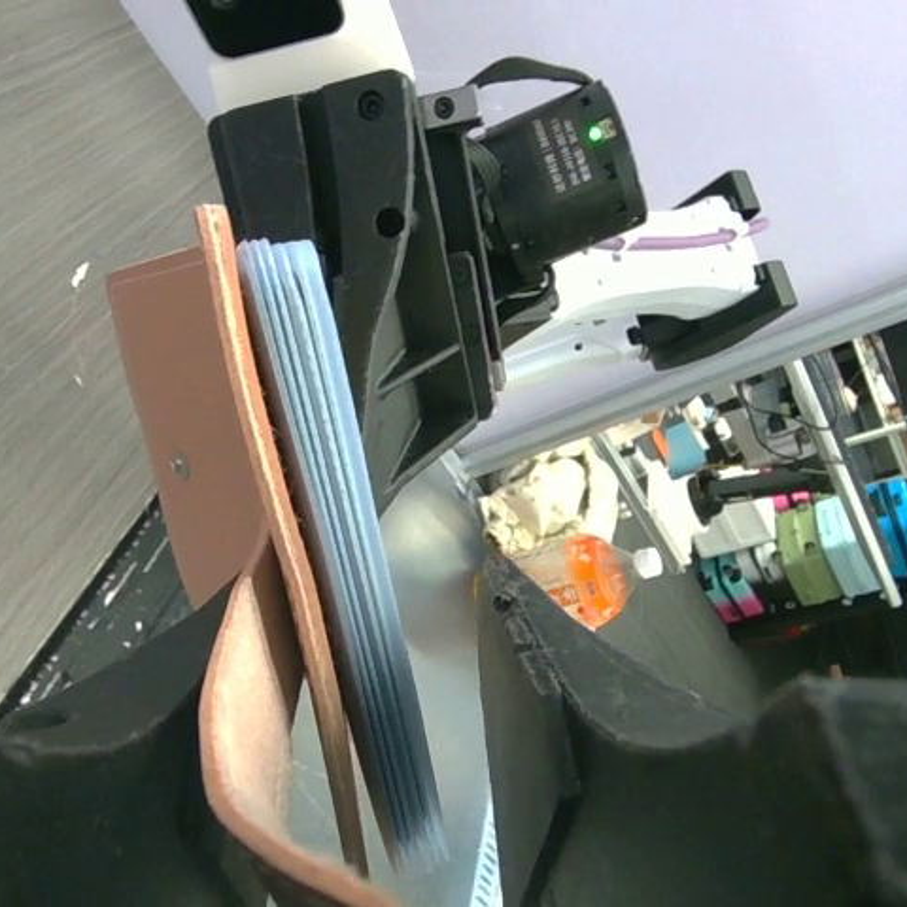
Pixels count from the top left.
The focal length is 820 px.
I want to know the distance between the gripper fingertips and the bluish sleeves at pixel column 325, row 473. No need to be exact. 4 cm
